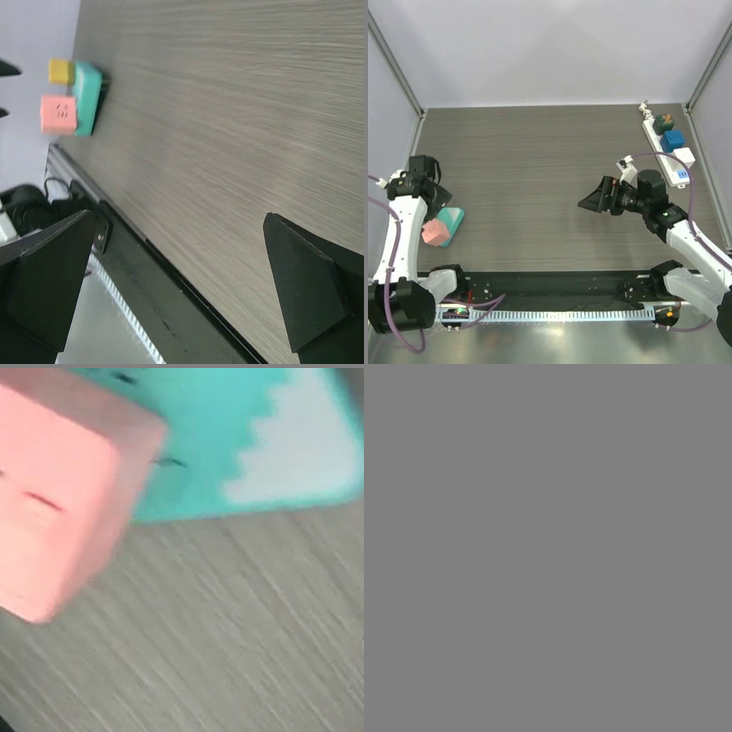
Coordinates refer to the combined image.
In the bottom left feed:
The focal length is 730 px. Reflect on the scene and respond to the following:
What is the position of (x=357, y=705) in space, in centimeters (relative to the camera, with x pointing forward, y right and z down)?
(32.7, 7.8, 6.9)

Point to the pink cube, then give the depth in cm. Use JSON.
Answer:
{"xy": [17, 483], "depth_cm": 19.6}

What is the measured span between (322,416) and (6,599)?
0.115m

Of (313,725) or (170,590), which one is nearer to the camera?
(170,590)

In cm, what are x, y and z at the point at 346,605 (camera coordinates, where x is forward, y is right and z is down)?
(31.0, 7.0, 2.3)

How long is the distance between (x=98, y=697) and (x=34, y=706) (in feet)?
0.098

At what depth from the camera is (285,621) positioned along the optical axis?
31.3 centimetres

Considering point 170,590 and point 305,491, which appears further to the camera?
point 170,590

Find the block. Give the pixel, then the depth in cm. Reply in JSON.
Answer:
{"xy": [226, 391], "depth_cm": 23.9}

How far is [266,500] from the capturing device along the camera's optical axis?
248mm

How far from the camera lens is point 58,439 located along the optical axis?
0.627 ft

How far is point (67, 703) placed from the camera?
329 millimetres

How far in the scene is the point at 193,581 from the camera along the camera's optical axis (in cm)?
30.7

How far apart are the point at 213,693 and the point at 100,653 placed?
5.3 centimetres

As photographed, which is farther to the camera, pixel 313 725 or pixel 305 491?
pixel 313 725

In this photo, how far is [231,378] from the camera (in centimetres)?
23.7

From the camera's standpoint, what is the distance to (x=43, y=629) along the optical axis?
12.43 inches

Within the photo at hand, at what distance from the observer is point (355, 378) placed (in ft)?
0.903
